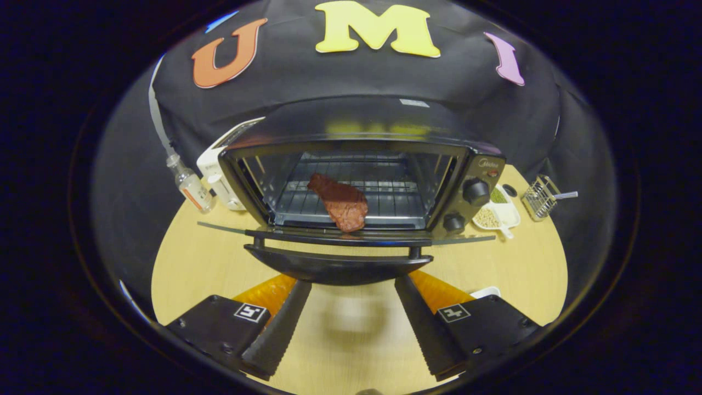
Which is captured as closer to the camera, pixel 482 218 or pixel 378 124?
pixel 378 124

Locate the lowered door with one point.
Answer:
(337, 263)

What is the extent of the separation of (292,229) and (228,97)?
518 mm

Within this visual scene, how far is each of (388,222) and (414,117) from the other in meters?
0.178

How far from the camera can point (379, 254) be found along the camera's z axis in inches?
10.45

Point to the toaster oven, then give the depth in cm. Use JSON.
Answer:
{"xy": [356, 175], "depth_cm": 34.0}

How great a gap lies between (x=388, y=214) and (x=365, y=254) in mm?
81

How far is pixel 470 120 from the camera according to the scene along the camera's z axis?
1.419 feet

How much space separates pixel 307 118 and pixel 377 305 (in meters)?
0.303

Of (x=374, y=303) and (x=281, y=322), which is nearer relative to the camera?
(x=281, y=322)

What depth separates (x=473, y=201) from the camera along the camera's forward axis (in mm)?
178

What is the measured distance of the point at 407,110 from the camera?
0.218 m

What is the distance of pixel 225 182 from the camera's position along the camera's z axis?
0.852 feet

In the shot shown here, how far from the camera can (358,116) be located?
0.195 m

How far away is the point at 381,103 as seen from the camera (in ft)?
0.816

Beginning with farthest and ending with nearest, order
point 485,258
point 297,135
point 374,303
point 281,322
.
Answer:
point 485,258 → point 374,303 → point 297,135 → point 281,322

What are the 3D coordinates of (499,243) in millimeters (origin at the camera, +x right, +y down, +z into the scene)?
(292, 101, 256)

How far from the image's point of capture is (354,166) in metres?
0.367

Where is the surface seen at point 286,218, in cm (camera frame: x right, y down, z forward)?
(-11.4, 3.5, 27.4)
